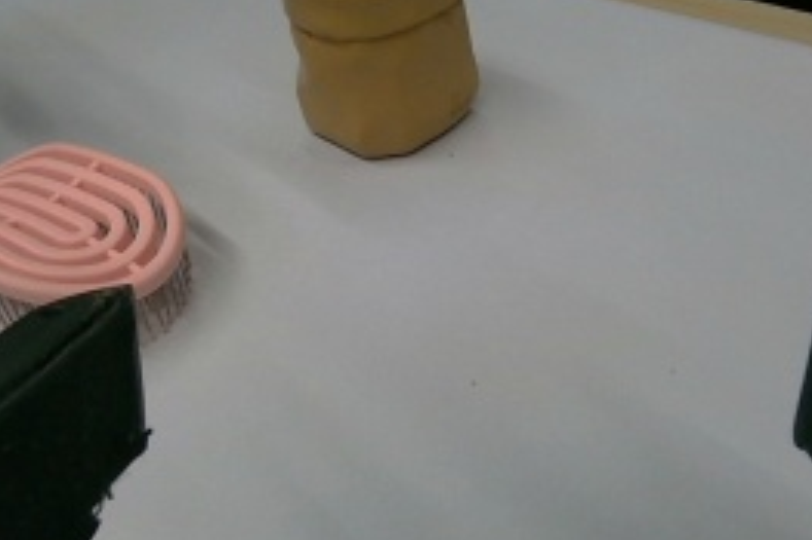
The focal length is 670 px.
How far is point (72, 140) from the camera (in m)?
0.340
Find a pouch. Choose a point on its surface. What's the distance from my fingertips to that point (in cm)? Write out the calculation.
Where the fingertips would meet: at (453, 295), depth ≈ 11.2 cm
Pouch: at (381, 50), depth ≈ 26.9 cm
Ahead = object depth - fingertip depth = 26.9 - 11.2 = 15.7 cm
Right of the fingertips ≈ -1.6 cm
Down from the fingertips ≈ -8.9 cm
Straight-line distance = √(ahead² + right² + down²) = √(15.7² + (-1.6)² + (-8.9)²) = 18.1 cm
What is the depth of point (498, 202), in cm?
27.3
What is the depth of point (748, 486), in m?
0.176
